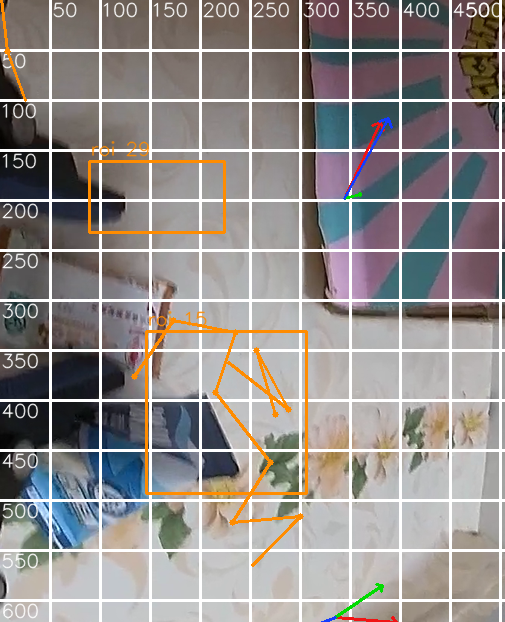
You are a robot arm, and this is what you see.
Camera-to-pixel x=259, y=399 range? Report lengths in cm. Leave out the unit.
16.0
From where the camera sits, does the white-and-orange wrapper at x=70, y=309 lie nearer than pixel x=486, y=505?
Yep
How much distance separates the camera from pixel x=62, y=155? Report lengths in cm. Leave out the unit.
8.7
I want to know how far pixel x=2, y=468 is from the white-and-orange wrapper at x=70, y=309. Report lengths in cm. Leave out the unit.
5.4
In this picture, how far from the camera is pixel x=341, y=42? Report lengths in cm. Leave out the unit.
16.9
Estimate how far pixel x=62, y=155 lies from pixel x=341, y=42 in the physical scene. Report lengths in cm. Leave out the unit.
14.1
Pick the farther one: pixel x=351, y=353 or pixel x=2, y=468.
pixel x=351, y=353
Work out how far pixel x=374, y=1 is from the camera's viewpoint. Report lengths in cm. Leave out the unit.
15.2
